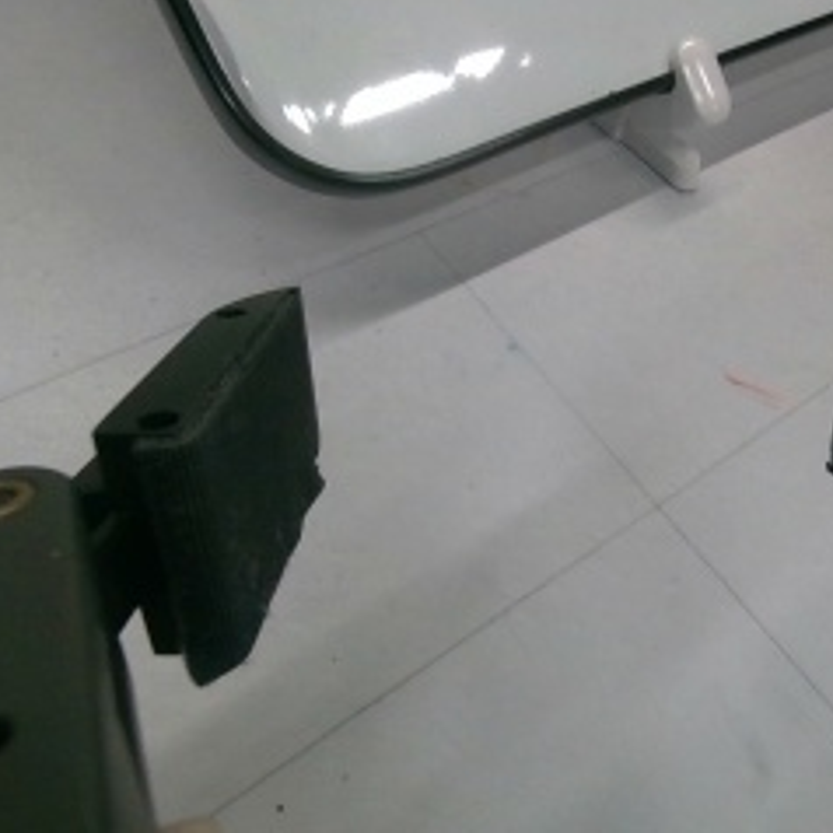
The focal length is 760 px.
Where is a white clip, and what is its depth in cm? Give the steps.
Location: (659, 124)
Edge pixels: (642, 156), (724, 75)
Size in pixels = sqrt((724 - 642)^2 + (156 - 75)^2) = 115 px
Physical size: about 3.2 cm
Distance = focal length * physical size / size in pixels = 760 * 3.2 / 115 = 21.1 cm
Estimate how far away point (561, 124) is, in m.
0.180
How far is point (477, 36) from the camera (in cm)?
16.8
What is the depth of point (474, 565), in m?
0.148
